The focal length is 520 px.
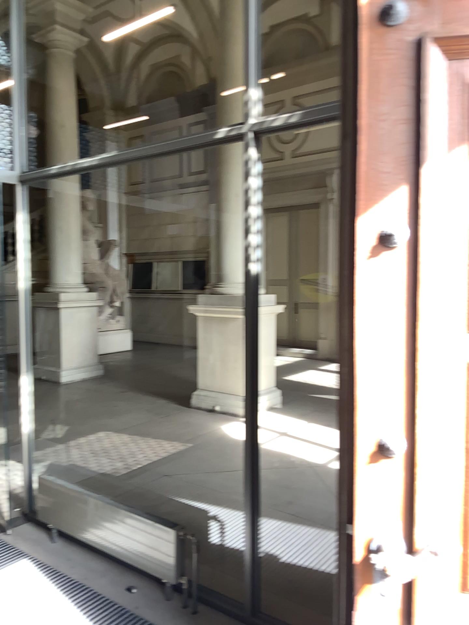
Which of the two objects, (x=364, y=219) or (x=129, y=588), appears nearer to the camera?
(x=364, y=219)

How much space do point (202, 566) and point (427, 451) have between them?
2.14m

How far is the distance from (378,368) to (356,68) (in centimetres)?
74

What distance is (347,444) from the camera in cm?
133

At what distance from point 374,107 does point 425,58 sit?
15 cm

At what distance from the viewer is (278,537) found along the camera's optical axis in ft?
10.7

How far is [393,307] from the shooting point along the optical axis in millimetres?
1269

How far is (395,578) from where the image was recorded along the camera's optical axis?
48.3 inches

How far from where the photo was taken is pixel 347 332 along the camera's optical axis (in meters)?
1.32

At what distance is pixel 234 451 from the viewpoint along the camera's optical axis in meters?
4.82

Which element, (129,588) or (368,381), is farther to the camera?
(129,588)

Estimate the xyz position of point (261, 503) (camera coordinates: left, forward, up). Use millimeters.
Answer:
(-201, 3748, -1426)

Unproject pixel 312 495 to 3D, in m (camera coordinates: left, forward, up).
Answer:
(-0.60, 3.93, -1.44)

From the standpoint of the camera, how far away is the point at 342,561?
1352 millimetres

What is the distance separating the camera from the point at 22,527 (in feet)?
11.2

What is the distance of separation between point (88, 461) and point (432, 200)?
4.08 metres

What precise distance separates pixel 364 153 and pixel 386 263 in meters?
0.27

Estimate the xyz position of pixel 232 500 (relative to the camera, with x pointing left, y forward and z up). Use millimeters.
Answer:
(11, 3811, -1432)

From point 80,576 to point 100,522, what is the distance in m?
0.30

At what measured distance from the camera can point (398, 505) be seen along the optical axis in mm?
1290

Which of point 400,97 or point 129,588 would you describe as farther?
point 129,588
